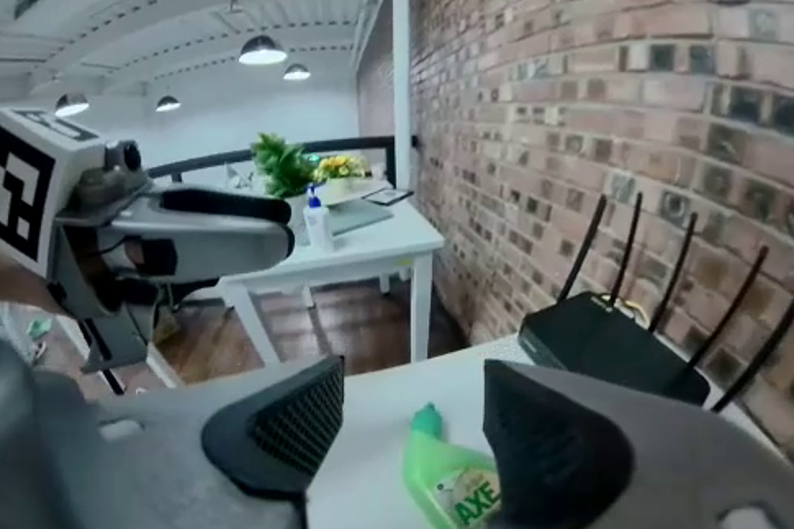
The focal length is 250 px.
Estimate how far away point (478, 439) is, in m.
0.22
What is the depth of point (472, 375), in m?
0.29
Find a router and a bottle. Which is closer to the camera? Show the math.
Router: at (583, 334), depth ≈ 28.5 cm
Bottle: at (318, 218), depth ≈ 53.8 cm
Depths: 28.5 < 53.8
Closer to the camera: router
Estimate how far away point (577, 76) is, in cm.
40.8
